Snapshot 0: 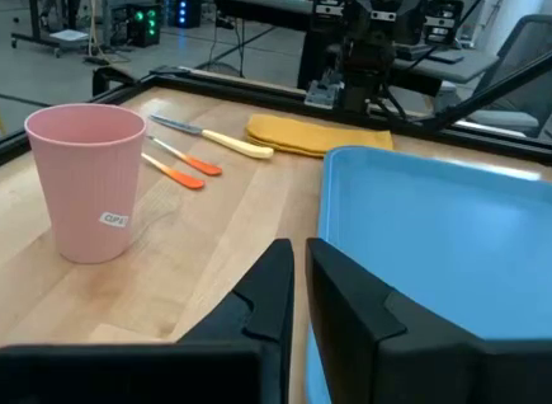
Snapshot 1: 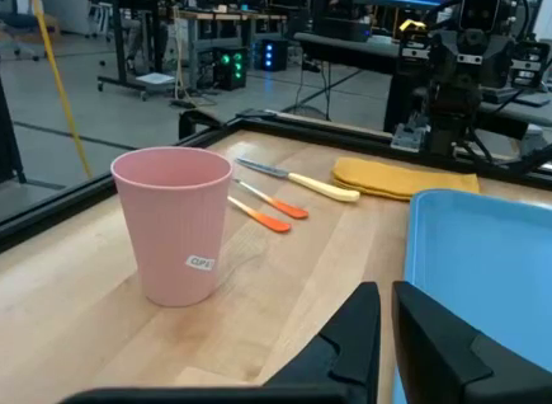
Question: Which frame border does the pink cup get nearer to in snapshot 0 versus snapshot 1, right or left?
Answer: left

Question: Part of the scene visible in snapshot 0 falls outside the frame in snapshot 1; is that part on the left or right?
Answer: right

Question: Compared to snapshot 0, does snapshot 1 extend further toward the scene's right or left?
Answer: left

